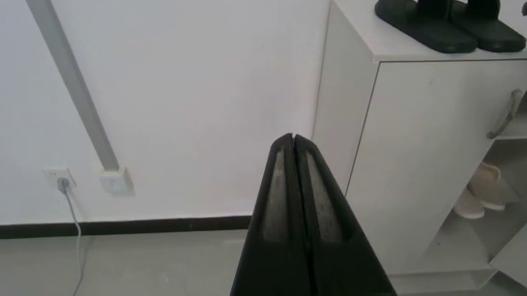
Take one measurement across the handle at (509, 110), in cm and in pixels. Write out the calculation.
True size: about 9.7 cm
Opposite edges: (493, 139), (521, 91)
Apparent size = sqrt((521 - 493)^2 + (139 - 91)^2) = 56 px
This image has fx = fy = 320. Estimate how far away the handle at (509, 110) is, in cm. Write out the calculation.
Depth = focal length * true size / apparent size = 320 * 9.7 / 56 = 55.4 cm
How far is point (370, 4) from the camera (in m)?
0.65
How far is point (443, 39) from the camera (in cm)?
47.7
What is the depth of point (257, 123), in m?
0.90
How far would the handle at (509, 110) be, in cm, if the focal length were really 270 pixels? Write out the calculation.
Depth = focal length * true size / apparent size = 270 * 9.7 / 56 = 46.8 cm
